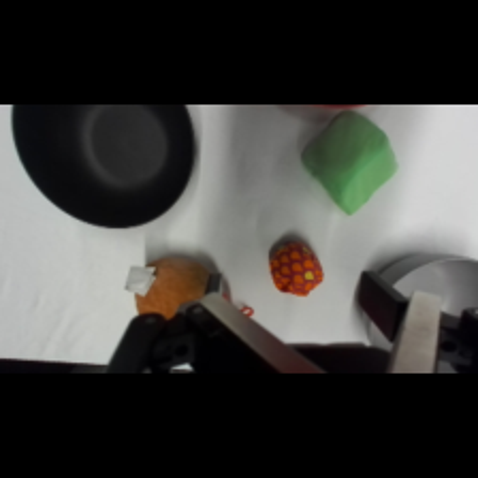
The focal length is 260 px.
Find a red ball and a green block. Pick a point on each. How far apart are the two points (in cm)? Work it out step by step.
Red ball: pixel (295, 267), depth ≈ 31.0 cm
Green block: pixel (351, 161), depth ≈ 28.3 cm
Difference in the image plane ≈ 13.2 cm
Depth difference = 31.0 - 28.3 = 2.7 cm
Distance = √(difference in the image plane² + depth difference²) = √(13.2² + 2.7²) = 13.5 cm
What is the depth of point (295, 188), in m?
0.333
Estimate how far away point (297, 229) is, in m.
0.349
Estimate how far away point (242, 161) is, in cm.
32.2
